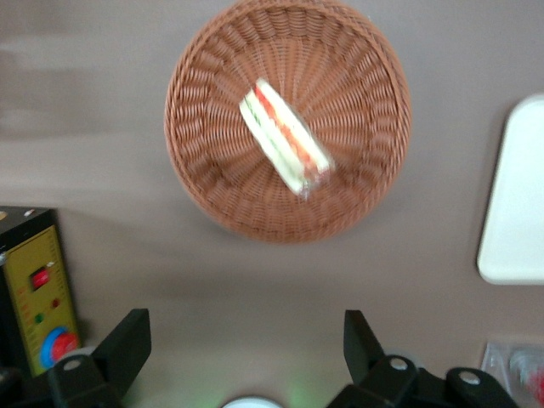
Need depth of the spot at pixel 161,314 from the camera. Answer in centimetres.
55.6 centimetres

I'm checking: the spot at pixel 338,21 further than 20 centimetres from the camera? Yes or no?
Yes

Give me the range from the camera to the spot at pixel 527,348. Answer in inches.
21.5 inches

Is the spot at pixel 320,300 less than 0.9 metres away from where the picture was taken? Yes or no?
Yes

